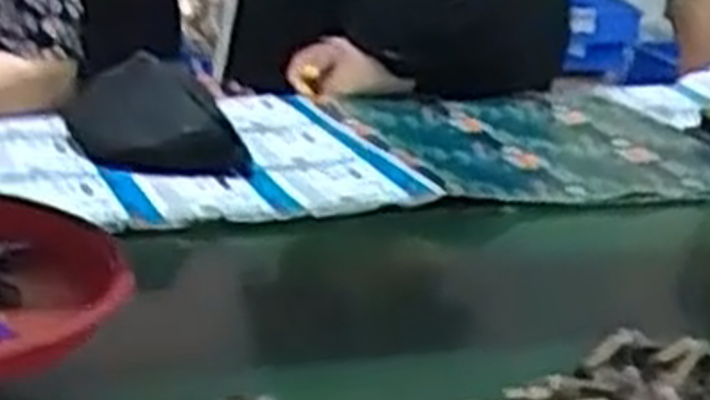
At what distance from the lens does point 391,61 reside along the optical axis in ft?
5.808

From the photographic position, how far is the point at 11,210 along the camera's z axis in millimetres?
1009

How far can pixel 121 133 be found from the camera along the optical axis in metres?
1.403

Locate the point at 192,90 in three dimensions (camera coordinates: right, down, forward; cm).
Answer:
(-16.0, -10.7, 139.0)

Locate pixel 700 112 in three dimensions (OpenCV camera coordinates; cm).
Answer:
(42.4, -10.7, 175.1)

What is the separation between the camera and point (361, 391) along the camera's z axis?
1.083 metres

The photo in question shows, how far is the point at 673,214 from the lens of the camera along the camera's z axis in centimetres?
148.9

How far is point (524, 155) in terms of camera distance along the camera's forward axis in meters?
1.582

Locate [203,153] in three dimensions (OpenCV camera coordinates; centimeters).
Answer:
(-14.6, -4.5, 135.8)

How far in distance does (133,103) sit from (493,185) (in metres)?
0.383

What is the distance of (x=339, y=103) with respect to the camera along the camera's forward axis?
1.711 meters

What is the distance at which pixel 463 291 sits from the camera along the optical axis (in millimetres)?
2185

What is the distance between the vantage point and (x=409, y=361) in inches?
42.94
